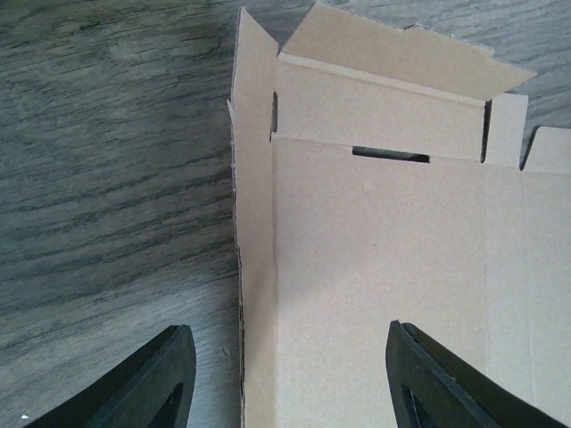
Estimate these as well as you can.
camera range to pixel 401,18 ... 18.4 centimeters
pixel 322,375 z distance from camera ... 17.4 centimeters
depth at pixel 217,69 ... 15.9 centimeters
